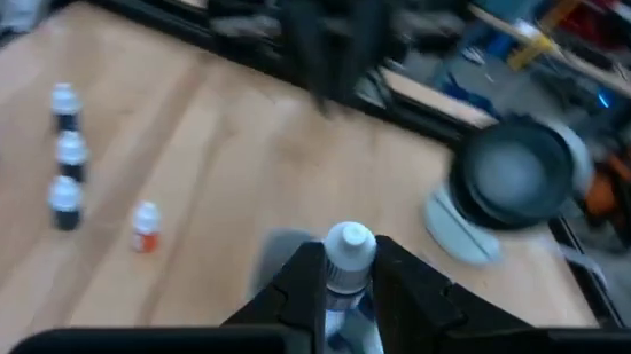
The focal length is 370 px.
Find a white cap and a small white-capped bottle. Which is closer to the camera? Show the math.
White cap: at (349, 242), depth ≈ 9.8 cm
Small white-capped bottle: at (147, 212), depth ≈ 26.4 cm
Compare the depths: 9.8 < 26.4
Closer: white cap
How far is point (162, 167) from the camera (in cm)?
34.8
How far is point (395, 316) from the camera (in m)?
0.08
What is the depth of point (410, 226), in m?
0.43
